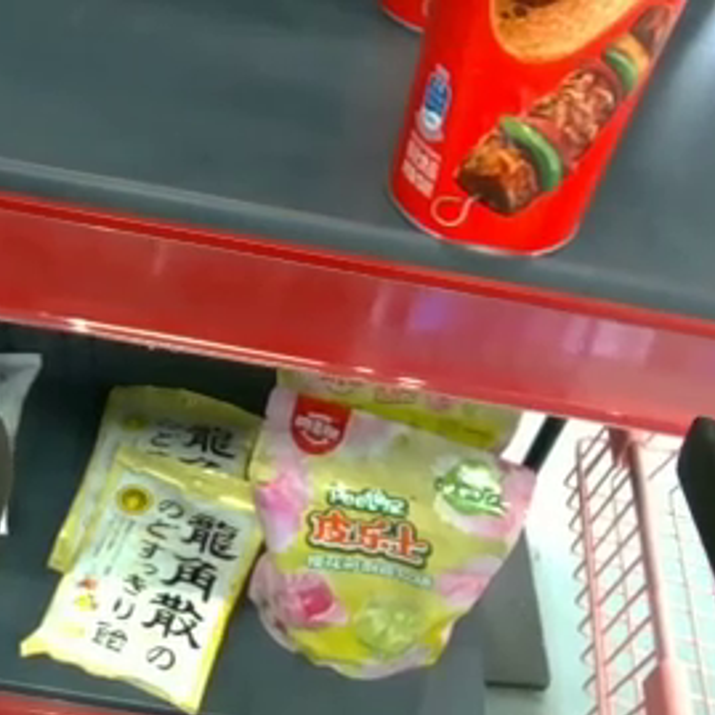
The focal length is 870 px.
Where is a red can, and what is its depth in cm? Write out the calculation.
Pixel: (522, 99)
Endpoints: (415, 89), (620, 133)
Size in pixels = √((620 − 415)² + (133 − 89)²) = 210 px
Actual size ≈ 6.0 cm
Depth = focal length × actual size / size in pixels = 870 × 6.0 / 210 = 24.9 cm
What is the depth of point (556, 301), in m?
0.28
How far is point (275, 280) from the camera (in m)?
0.28
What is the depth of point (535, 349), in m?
0.28
